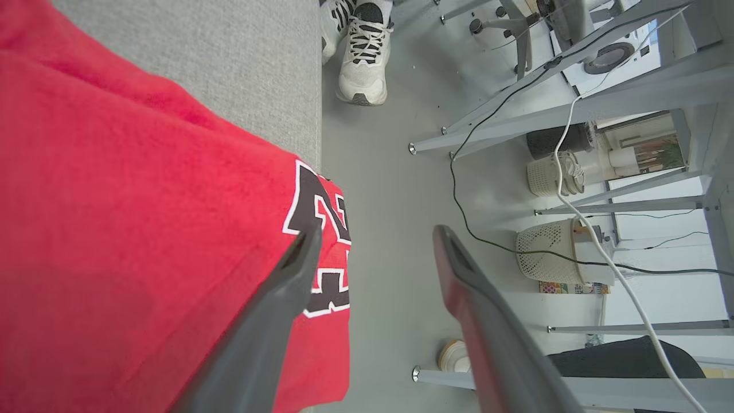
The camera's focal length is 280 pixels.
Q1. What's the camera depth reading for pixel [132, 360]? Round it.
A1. 0.11 m

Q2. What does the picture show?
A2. A two-fingered gripper is over a red cloth with black and white lettering on a grey surface, with a grey floor, shoes, cables, baskets and table legs beyond.

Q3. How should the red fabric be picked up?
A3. Pinch a loose fold and lift gently.

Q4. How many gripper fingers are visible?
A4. There are two gripper fingers.

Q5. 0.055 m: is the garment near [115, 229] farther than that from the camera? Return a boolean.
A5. true

